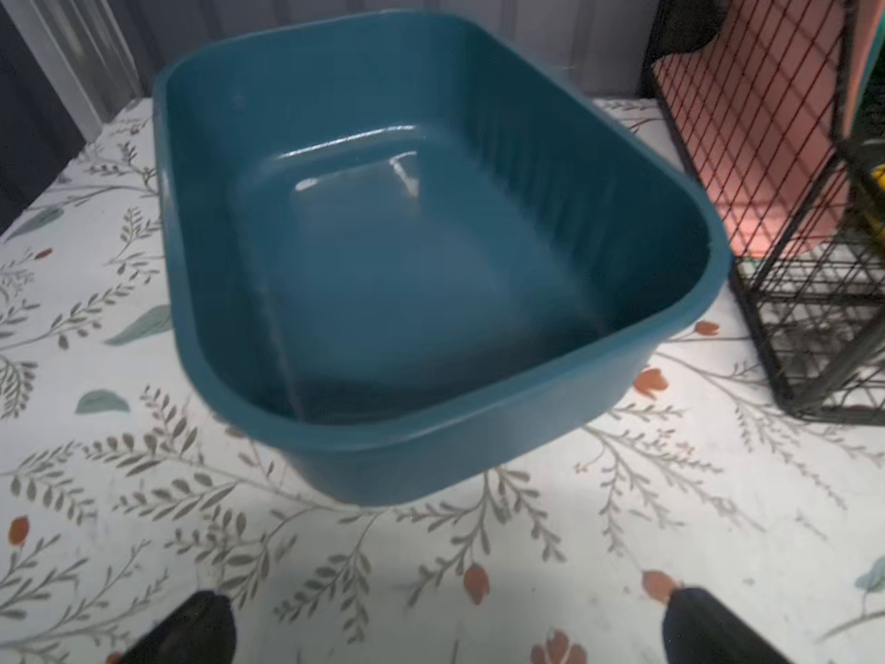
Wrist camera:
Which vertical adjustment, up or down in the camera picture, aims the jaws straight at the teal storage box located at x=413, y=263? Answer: up
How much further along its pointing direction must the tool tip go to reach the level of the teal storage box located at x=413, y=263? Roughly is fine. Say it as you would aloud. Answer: sixteen centimetres
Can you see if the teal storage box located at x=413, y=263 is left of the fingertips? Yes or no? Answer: yes
